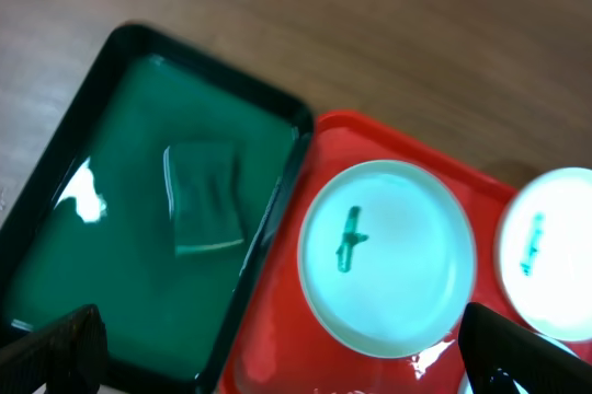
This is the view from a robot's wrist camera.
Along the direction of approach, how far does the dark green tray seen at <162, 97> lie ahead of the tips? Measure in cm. Approx. 25.8 centimeters.
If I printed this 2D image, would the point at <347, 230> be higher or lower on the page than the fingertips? Higher.
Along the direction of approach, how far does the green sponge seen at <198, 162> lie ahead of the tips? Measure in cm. Approx. 23.1 centimeters.
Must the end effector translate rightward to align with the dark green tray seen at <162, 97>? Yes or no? No.
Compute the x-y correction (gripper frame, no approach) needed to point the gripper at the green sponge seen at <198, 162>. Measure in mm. Left by 77 millimeters, then down by 40 millimeters.
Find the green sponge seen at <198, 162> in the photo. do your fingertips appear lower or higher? Lower.
